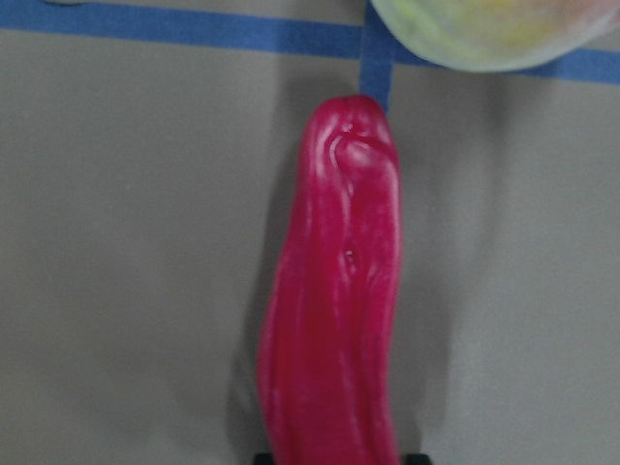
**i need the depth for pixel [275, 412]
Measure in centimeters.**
13.0

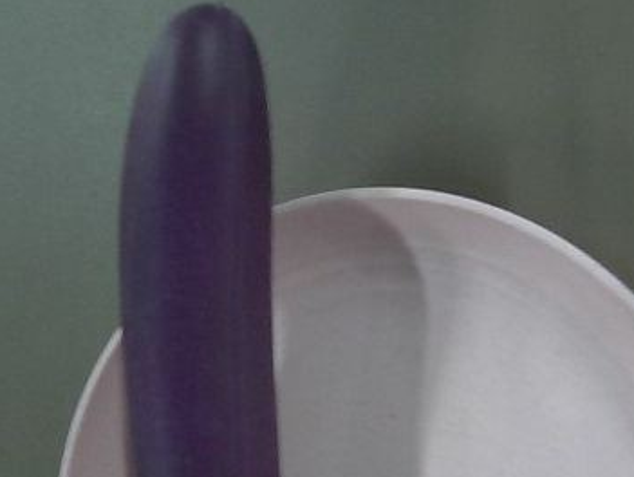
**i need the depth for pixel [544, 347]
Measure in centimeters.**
22.8

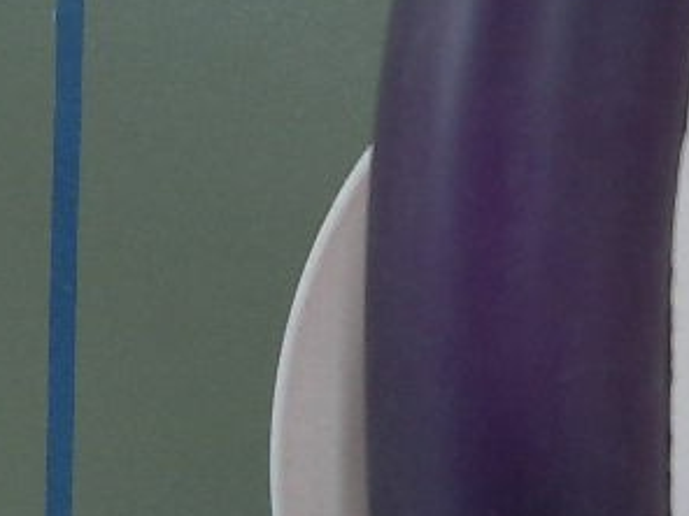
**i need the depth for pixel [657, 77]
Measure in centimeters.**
12.0

